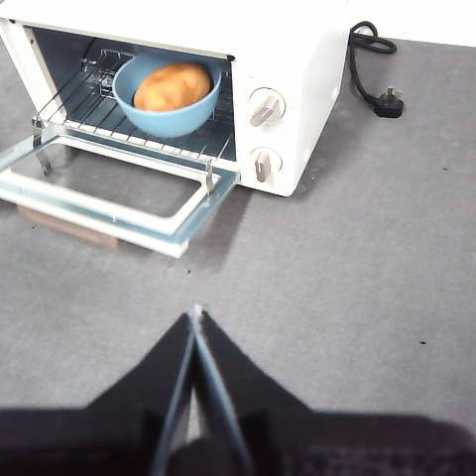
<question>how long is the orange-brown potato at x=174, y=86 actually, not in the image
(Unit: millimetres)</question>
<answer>87</answer>
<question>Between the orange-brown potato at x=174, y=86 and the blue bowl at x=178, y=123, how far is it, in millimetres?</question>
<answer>39</answer>
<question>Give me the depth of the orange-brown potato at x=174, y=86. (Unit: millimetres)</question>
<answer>482</answer>
